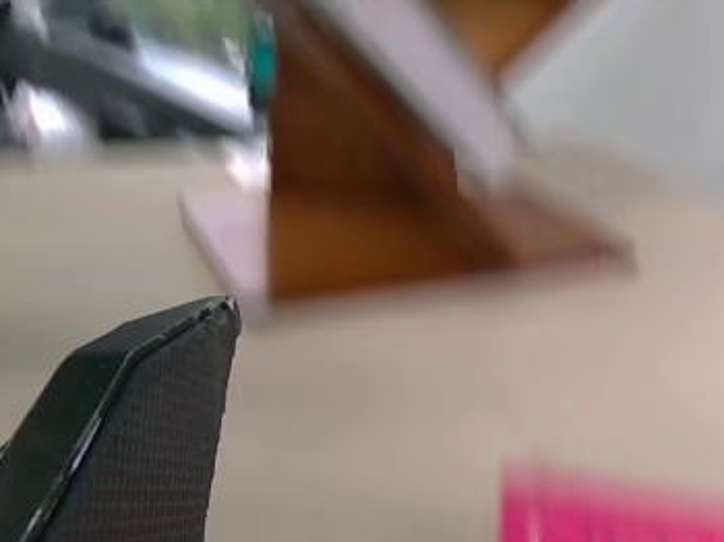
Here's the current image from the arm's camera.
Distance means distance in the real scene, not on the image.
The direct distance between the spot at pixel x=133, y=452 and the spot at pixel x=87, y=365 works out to 1.0 centimetres.
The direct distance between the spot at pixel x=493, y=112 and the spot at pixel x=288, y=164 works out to 22.2 centimetres.
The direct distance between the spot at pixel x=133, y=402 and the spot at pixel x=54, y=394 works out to 0.7 centimetres.
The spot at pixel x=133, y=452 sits 7.6 centimetres from the camera.
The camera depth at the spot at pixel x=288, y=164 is 60.8 centimetres.
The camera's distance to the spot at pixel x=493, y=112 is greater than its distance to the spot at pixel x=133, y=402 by 34.6 centimetres.
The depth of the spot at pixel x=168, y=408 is 8.4 centimetres.
